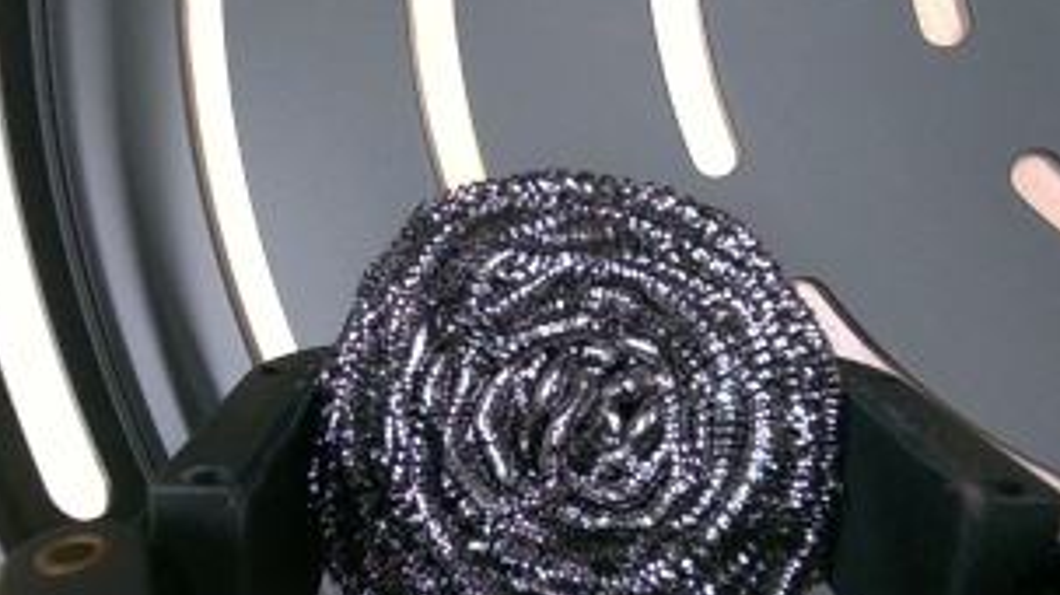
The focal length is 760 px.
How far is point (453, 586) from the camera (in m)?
0.08
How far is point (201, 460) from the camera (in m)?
0.07
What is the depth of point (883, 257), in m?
0.12
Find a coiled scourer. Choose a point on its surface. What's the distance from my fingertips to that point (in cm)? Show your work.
Where the fingertips would meet: at (548, 386), depth ≈ 11.2 cm
Coiled scourer: at (575, 484), depth ≈ 7.9 cm
Ahead = object depth - fingertip depth = 7.9 - 11.2 = -3.3 cm
Right of the fingertips ≈ 0.0 cm
Down from the fingertips ≈ 0.8 cm
Distance = √(ahead² + right² + down²) = √((-3.3)² + 0.0² + 0.8²) = 3.4 cm
